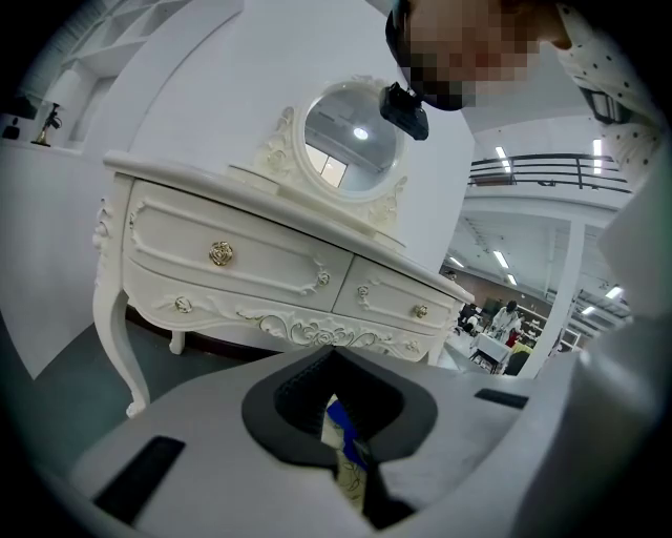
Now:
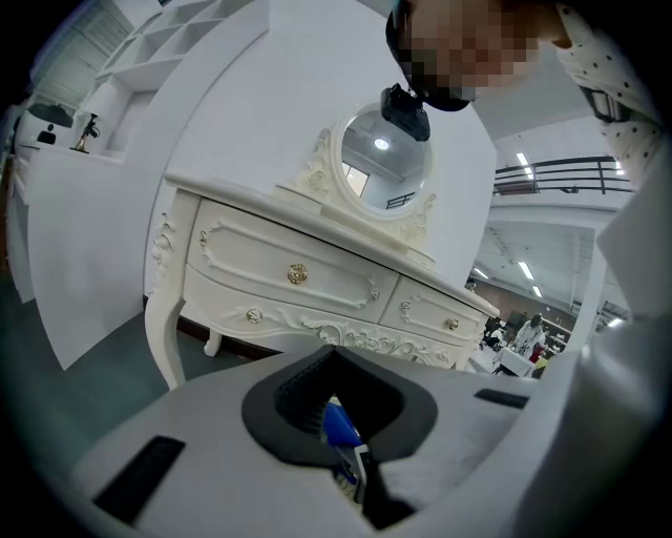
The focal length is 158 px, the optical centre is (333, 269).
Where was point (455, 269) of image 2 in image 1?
[428, 257]
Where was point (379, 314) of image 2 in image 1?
[332, 301]
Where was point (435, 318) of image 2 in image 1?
[399, 305]
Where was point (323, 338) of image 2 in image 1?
[266, 330]
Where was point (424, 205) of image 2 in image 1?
[395, 188]
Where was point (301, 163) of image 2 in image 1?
[261, 143]
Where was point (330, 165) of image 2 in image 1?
[291, 144]
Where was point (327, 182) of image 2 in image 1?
[287, 162]
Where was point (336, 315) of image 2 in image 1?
[278, 303]
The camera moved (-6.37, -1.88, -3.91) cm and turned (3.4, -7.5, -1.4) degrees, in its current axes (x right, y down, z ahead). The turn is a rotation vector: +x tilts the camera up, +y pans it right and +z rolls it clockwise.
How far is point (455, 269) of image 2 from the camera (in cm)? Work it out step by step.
In image 1: (428, 257)
Lens distortion: too large to triangulate
Estimated depth ≈ 85.0 cm
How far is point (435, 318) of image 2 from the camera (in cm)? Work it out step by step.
In image 1: (399, 305)
Lens distortion: too large to triangulate
Estimated depth ≈ 34.6 cm
